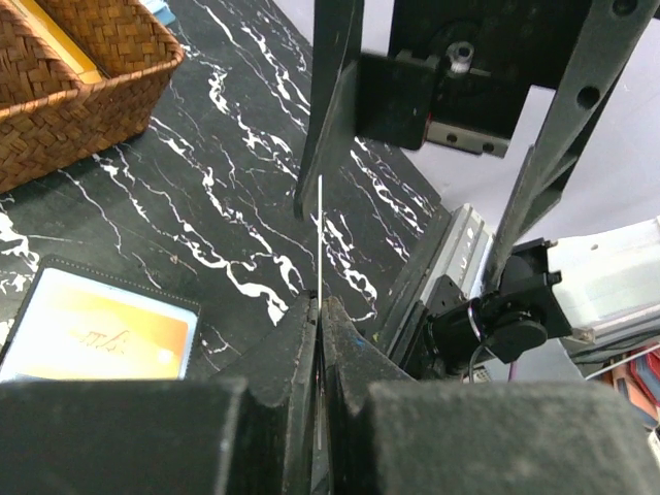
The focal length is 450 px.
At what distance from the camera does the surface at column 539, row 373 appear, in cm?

The camera is 59.2 centimeters from the surface at column 539, row 373.

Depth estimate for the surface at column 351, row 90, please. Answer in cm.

Maybe 22.2 centimeters.

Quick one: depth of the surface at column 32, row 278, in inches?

Somewhere near 10.2 inches.

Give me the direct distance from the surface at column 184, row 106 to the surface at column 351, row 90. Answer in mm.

About 243 millimeters, straight-line.

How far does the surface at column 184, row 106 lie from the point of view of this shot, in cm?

The camera is 40.9 centimeters from the surface at column 184, row 106.

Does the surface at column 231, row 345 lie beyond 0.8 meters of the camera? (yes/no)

No

